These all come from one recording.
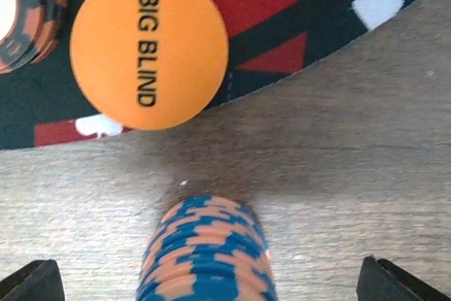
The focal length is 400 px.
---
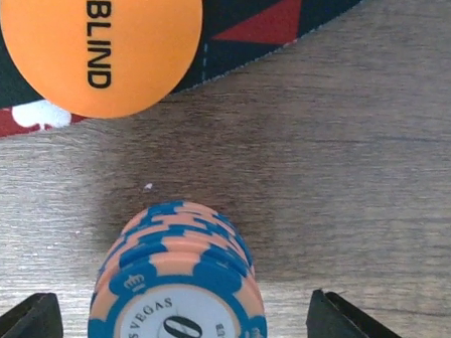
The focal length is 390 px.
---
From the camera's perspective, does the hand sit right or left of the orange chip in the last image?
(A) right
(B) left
(A) right
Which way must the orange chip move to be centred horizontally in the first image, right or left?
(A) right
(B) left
(A) right
